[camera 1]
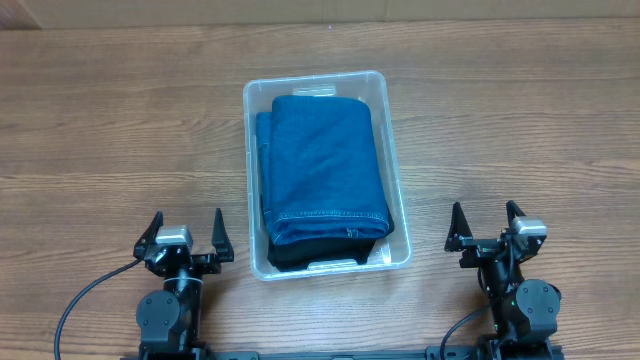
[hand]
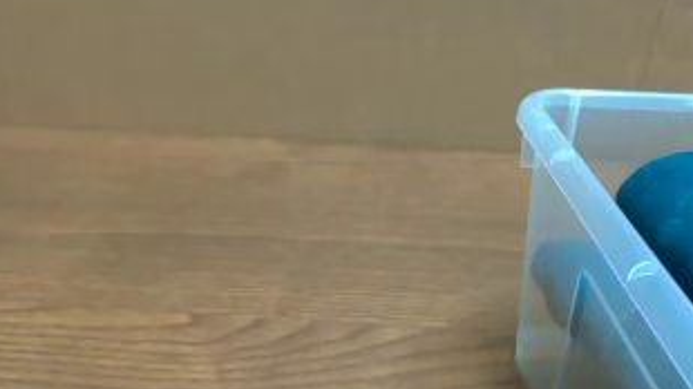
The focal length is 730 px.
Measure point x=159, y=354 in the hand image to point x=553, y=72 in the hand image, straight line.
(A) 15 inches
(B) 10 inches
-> A
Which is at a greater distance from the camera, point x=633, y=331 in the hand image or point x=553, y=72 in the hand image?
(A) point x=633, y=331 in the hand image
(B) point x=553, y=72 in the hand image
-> B
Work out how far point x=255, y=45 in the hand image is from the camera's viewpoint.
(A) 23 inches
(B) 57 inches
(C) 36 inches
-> A
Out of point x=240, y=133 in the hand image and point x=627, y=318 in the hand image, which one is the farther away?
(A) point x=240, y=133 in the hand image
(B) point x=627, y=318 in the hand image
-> A
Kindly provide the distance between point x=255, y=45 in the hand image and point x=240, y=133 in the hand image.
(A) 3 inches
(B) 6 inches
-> A
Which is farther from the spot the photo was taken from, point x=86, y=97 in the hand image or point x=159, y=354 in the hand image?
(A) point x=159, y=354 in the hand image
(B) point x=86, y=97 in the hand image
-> B
